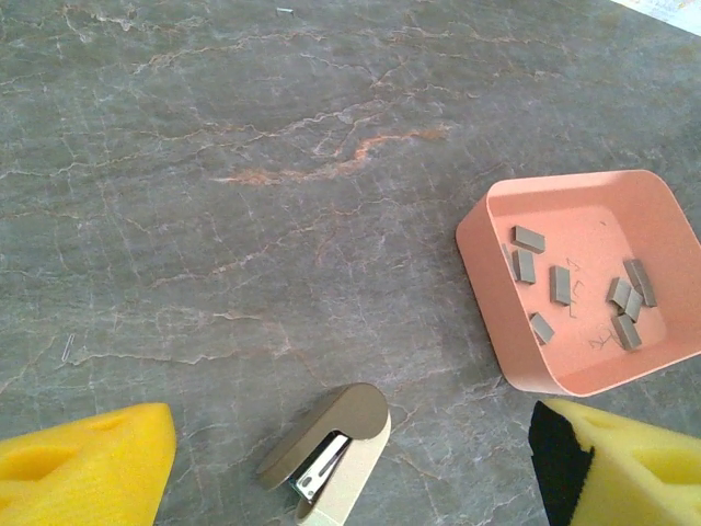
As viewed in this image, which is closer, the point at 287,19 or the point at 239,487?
the point at 239,487

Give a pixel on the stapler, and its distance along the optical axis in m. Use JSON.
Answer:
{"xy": [329, 455], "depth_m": 0.194}

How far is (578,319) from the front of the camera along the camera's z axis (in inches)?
11.85

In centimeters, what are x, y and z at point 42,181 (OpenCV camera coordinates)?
(-15.1, -4.1, 21.2)

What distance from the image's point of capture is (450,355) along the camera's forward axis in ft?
0.846

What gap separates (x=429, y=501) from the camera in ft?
0.733

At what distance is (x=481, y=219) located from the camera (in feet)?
0.847

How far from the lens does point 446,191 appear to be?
11.89 inches

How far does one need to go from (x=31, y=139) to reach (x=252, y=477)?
20.1 centimetres

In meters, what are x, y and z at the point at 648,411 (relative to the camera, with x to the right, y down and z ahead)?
(0.211, 0.103, 0.297)

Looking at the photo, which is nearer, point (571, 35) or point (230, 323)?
point (230, 323)

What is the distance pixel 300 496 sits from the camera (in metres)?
0.203

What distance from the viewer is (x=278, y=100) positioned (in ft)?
0.917

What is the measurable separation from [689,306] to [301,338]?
289 mm

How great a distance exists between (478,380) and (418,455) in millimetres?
59

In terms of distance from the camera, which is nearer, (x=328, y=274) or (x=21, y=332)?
(x=21, y=332)

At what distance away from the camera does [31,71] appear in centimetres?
22.9

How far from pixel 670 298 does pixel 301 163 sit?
11.58 inches
